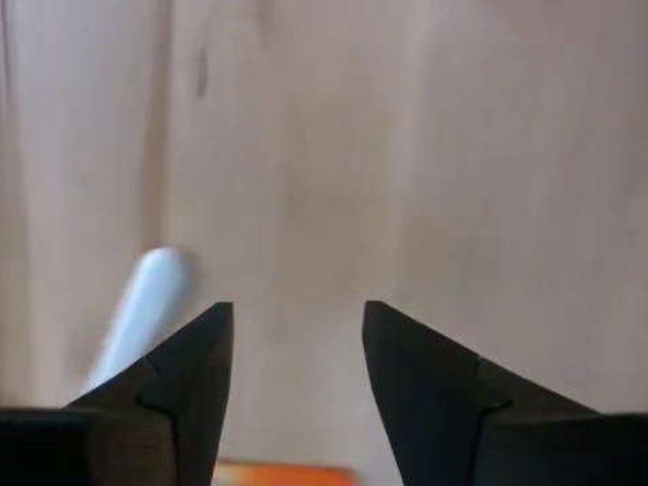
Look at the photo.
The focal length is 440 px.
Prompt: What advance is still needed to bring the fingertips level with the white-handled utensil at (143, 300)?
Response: about 4.8 centimetres

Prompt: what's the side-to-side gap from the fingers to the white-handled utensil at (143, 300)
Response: 5.5 centimetres to the left

